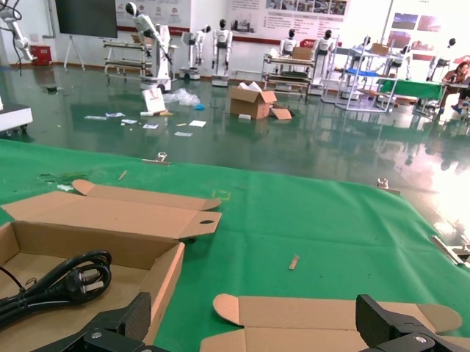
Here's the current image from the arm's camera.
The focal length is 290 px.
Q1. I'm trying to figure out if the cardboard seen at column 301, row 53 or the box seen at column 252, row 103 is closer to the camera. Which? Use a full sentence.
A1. Between the cardboard seen at column 301, row 53 and the box seen at column 252, row 103, the one more in the foreground is the box.

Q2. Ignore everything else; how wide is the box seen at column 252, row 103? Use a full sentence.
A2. The breadth of the box seen at column 252, row 103 is about 0.35 m.

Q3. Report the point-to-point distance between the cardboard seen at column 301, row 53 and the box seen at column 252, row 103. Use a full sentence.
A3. The straight-line distance between the cardboard seen at column 301, row 53 and the box seen at column 252, row 103 is 2.14 m.

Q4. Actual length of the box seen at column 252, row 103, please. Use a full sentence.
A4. At its longest, the box seen at column 252, row 103 measures roughly 0.60 m.

